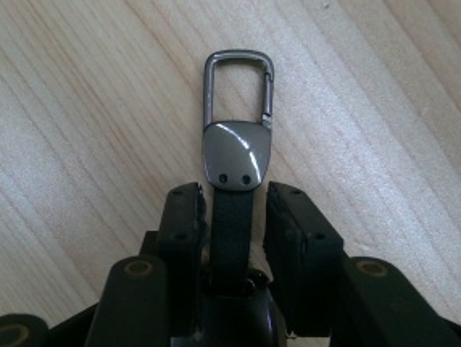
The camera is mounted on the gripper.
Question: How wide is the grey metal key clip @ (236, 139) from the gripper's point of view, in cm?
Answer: 2.1cm

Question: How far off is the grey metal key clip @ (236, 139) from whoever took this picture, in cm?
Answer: 10.4cm

